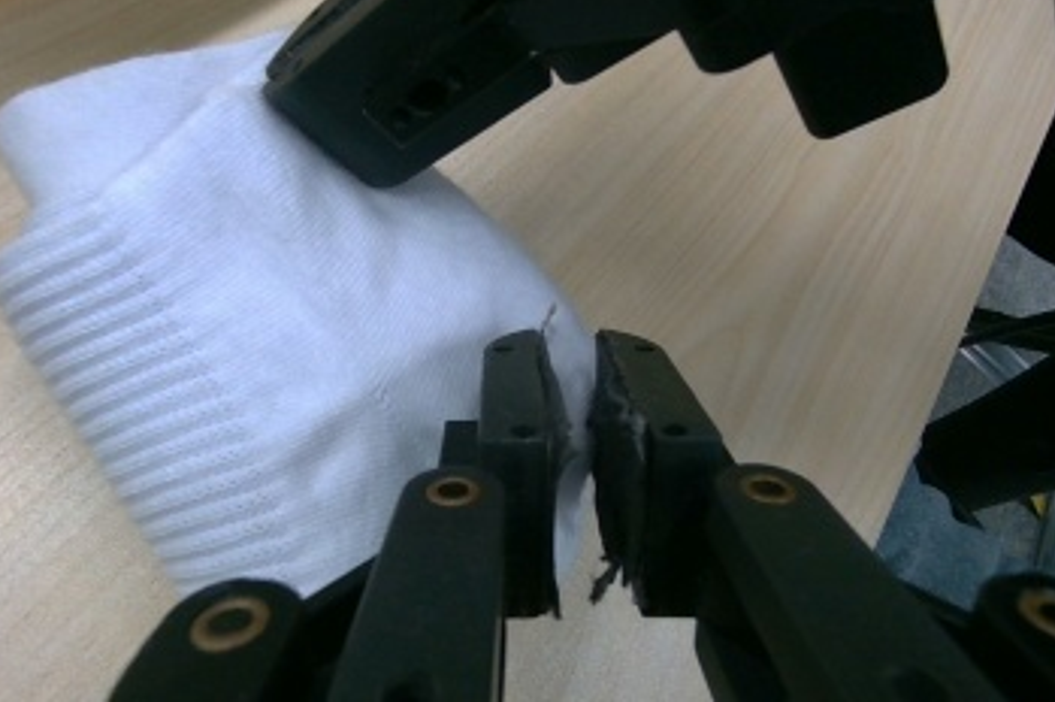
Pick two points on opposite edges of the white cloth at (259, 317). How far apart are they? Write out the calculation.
Physical span ≈ 7.9 cm
Edge pixels: (19, 340), (555, 289)
Span in the image = √((555 − 19)² + (340 − 289)²) = 538 px
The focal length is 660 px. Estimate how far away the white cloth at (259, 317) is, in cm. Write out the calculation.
Depth = focal length × physical span ÷ span in the image = 660 × 7.9 ÷ 538 = 9.7 cm
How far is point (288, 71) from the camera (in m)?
0.093
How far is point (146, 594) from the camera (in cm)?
11.2
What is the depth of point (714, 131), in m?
0.201
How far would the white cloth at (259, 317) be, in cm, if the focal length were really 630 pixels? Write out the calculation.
Depth = focal length × physical span ÷ span in the image = 630 × 7.9 ÷ 538 = 9.3 cm
